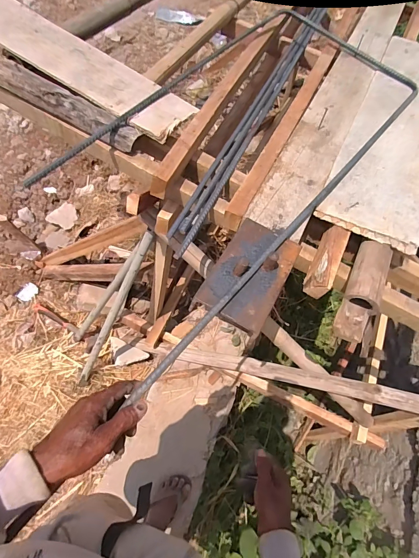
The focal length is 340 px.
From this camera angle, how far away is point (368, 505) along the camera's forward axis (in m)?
1.32

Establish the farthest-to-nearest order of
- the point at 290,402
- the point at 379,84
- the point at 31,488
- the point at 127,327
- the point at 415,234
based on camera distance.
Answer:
the point at 127,327
the point at 290,402
the point at 379,84
the point at 415,234
the point at 31,488

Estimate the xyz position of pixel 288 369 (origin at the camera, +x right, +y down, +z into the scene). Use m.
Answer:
(0.273, 0.314, 1.163)

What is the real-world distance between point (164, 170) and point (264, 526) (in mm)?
644

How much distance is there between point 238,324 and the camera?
21.02 inches

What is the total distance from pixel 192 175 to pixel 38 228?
4.566 feet

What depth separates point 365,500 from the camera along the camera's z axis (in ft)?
4.39

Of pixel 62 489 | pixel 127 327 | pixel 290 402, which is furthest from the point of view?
pixel 127 327

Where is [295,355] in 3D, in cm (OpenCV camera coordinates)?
(28.0, 24.8, 109.4)

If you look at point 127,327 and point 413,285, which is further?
point 127,327

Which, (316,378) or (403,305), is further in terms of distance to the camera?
(316,378)

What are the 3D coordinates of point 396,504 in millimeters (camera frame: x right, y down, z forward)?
(691, 838, 1249)

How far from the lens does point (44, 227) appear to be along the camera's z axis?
74.19 inches

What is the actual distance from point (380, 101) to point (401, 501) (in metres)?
1.36

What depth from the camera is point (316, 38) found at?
113.9 centimetres

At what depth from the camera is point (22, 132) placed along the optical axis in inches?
90.52

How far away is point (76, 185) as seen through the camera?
6.698 feet

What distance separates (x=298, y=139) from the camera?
79.2 cm

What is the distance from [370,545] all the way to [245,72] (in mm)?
1658

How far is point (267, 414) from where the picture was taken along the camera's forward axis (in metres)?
1.87

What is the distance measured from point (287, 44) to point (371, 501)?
175.8 centimetres

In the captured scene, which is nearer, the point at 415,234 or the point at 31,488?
the point at 31,488

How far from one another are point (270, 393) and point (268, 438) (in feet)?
2.06
